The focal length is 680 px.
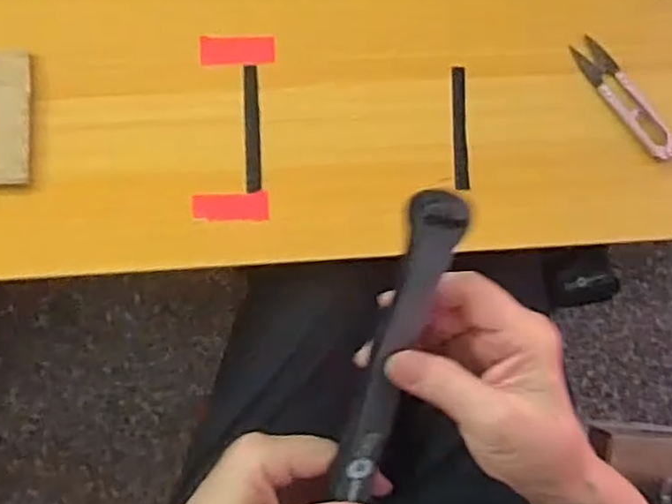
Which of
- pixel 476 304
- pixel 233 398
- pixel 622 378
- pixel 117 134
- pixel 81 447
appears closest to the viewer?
pixel 476 304

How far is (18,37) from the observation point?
0.43 metres

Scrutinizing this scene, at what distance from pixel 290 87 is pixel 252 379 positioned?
20.4 cm

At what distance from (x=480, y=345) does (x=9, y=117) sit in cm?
31.7

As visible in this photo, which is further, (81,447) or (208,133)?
(81,447)

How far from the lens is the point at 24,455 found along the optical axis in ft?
3.08

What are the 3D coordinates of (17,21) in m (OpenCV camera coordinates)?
(-0.200, -0.144, 0.429)

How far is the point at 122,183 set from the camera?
17.17 inches

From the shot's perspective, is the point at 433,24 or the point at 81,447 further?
the point at 81,447

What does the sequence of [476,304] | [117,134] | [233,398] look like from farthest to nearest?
[233,398]
[117,134]
[476,304]

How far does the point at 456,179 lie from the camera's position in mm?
458

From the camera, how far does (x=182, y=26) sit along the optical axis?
0.45 meters

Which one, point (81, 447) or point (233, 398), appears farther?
point (81, 447)

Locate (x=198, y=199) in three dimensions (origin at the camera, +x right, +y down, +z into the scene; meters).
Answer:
(-0.088, -0.034, 0.435)

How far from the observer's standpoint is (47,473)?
94.1cm

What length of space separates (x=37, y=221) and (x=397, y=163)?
0.23 meters

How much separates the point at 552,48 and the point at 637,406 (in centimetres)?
76.2

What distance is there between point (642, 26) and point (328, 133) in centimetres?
24.9

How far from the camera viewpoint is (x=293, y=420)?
18.92 inches

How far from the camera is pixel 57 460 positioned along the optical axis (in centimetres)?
94.3

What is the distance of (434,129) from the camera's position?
18.28 inches

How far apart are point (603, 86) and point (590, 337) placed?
0.66 m

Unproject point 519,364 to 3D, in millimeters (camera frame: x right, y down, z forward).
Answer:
(89, 54, 328)
